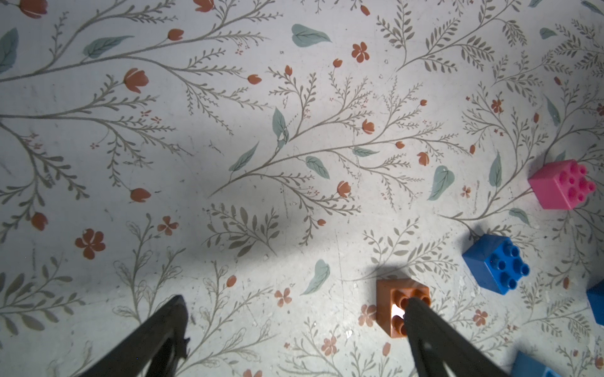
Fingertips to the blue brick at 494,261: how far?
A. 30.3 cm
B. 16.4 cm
B
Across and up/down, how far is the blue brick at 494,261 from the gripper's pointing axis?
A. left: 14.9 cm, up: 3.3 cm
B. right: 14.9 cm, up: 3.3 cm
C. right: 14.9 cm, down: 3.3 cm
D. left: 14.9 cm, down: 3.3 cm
C
